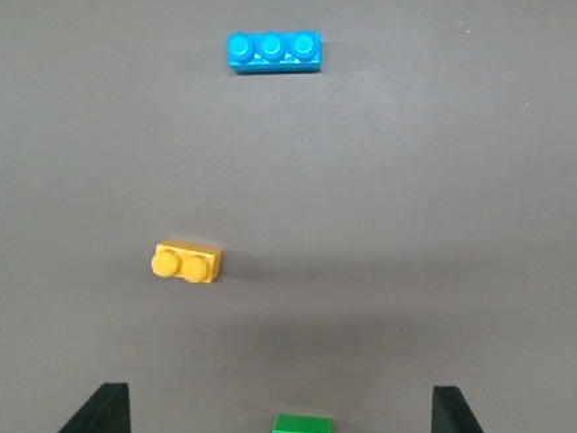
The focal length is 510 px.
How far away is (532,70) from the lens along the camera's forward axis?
0.533m

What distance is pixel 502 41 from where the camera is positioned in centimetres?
53.2

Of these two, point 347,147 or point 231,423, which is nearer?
point 347,147

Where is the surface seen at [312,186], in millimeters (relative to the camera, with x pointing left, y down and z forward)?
(-27, -33, 564)

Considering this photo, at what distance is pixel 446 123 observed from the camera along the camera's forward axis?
1.791 ft

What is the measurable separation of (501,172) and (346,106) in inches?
7.25

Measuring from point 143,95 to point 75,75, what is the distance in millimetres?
77

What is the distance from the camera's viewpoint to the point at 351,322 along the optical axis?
57.7 cm

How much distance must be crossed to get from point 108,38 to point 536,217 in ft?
1.665

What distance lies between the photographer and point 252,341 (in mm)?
588

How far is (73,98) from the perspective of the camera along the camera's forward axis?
1.870 feet

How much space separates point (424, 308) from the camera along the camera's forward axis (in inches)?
22.43

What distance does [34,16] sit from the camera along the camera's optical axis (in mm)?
563

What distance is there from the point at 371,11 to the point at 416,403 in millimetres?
440

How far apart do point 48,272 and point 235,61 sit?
1.052ft

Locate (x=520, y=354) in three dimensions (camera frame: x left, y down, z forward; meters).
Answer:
(-0.263, 0.156, 0.568)

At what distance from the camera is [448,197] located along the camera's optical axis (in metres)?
0.555

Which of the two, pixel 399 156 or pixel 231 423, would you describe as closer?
pixel 399 156

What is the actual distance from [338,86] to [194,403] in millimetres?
395

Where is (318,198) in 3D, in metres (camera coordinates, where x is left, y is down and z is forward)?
(-0.034, -0.020, 0.565)
